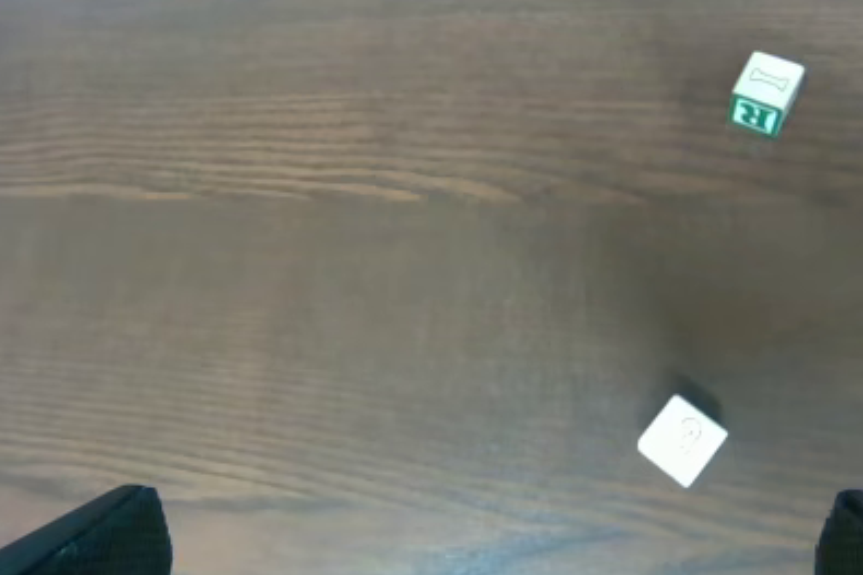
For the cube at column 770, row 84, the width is 3.0 cm.
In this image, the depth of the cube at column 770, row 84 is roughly 38.6 cm.
